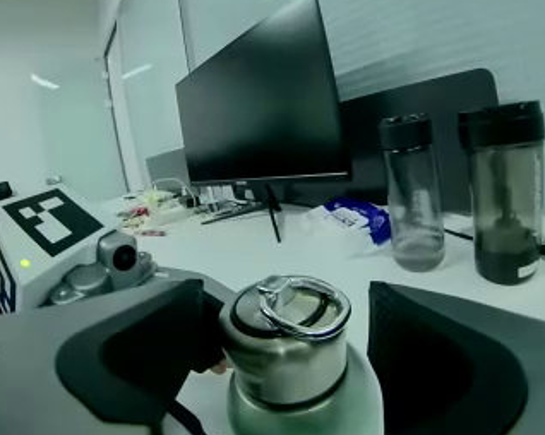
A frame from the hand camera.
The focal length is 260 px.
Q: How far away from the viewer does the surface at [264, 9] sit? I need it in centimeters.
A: About 60.0 centimeters from the camera.
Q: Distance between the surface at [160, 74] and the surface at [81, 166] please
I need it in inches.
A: 72.9 inches
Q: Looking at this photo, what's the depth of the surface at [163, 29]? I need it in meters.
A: It's about 1.073 meters away.
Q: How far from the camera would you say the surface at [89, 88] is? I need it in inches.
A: Close to 88.3 inches.
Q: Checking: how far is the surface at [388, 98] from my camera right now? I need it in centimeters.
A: The surface at [388, 98] sits about 41.5 centimeters away.
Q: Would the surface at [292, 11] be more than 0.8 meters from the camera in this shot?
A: no
